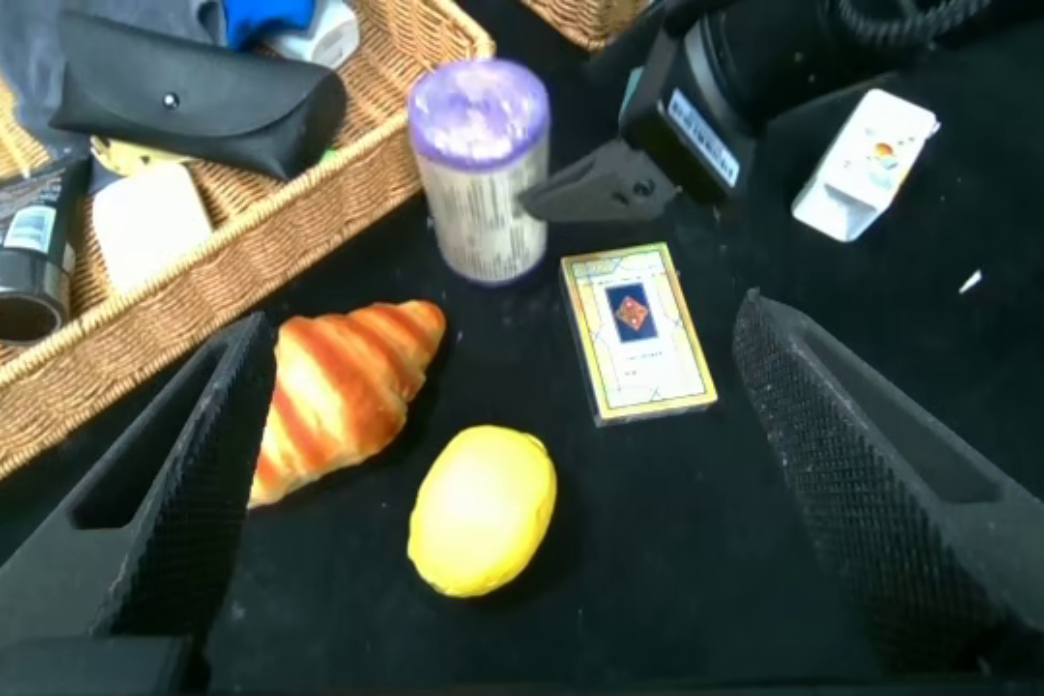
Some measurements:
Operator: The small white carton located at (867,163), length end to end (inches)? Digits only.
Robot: 3.5
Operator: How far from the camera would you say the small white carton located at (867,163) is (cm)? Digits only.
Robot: 35.0
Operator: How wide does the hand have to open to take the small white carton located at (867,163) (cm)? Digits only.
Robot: 4.5
